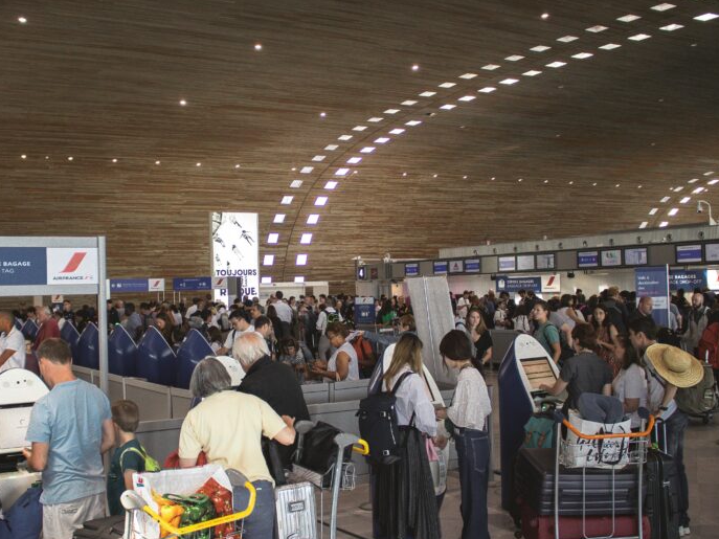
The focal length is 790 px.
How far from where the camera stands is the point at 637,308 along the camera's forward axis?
12.8m

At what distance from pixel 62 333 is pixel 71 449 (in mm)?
10285

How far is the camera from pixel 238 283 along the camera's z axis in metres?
25.6

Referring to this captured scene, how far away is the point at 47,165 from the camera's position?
28.0 metres

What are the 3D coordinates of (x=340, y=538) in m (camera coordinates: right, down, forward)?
(-0.15, 2.10, 6.19)

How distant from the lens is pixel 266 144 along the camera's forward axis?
96.9ft

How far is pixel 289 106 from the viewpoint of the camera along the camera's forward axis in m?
25.3

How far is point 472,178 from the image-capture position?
37.6 meters

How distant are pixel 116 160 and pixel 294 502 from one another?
26077 millimetres

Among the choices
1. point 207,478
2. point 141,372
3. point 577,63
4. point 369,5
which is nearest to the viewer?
point 207,478

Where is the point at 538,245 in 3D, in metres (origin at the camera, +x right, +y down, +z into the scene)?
(5.83, -0.79, 26.29)

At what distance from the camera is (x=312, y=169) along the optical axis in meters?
33.4

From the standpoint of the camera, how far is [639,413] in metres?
5.71

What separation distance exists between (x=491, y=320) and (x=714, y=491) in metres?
13.1

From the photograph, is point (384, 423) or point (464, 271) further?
point (464, 271)

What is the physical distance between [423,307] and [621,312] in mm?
5652

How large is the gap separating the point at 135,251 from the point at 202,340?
27.5 metres

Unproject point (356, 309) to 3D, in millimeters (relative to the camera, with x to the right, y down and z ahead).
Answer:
(-98, 1101, 21956)

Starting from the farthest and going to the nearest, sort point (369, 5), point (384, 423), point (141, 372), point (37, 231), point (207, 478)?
point (37, 231)
point (369, 5)
point (141, 372)
point (384, 423)
point (207, 478)

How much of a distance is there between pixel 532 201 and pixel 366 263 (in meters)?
13.2

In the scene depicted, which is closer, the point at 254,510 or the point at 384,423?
the point at 254,510

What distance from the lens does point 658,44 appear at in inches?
886

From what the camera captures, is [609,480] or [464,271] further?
[464,271]
